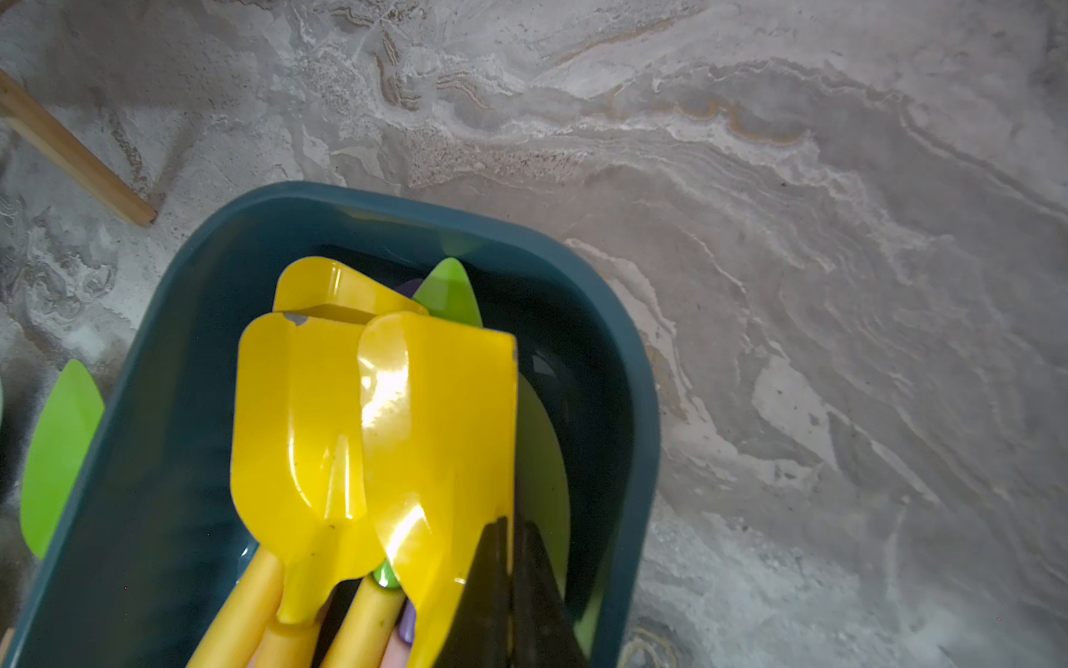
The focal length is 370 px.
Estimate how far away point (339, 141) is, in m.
0.208
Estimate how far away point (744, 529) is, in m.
0.131
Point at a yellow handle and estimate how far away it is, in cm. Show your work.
Pixel: (228, 643)
Endpoints: (223, 606), (264, 631)
Size in pixels = √((264 - 223)² + (631 - 606)²) = 48 px
Real size ≈ 1.8 cm
Distance from the camera = focal length · real size / size in pixels = 370 · 1.8 / 48 = 13.9 cm
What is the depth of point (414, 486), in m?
0.094
